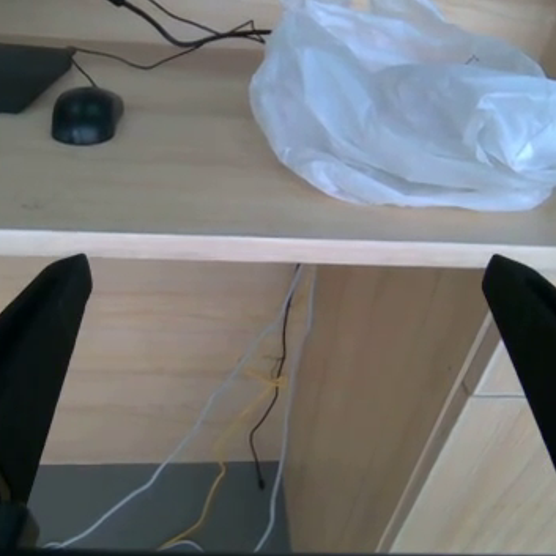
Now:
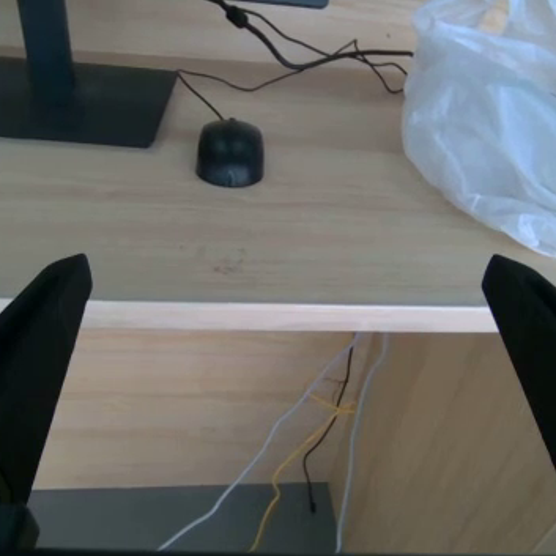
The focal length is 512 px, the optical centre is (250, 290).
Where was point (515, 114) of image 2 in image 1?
[317, 73]
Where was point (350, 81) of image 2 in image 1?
[246, 59]
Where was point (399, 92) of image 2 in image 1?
hidden
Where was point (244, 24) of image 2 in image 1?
[122, 2]
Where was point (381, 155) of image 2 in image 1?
[242, 121]
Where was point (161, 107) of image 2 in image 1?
[48, 80]
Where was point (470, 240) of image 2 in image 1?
[278, 188]
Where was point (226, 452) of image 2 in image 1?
[173, 428]
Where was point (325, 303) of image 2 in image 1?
[101, 230]
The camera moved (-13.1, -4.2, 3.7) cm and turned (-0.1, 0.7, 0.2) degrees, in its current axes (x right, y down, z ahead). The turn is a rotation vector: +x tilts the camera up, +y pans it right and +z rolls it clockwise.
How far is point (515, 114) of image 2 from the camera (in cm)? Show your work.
Same point in image 1: (317, 73)
Lens distortion: small
Without the rotation = (317, 73) rotated by (0.1, -0.7, -0.2) degrees = (310, 72)
Disparity in x = 310 - 515 = -205 px
Pixels from centre = 310 - 250 = 60 px
Depth = (focal length * move right - pixels from centre * move ahead) / disparity = (512 * (-13.1) - 60 * 3.7) / (-205) = (-6707.2 - 222) / (-205) = -6929.2 / (-205) = 33.8 cm
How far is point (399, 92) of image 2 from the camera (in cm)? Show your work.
Same point in image 1: hidden, so can't triangulate
Depth by eye: about 60.9 cm
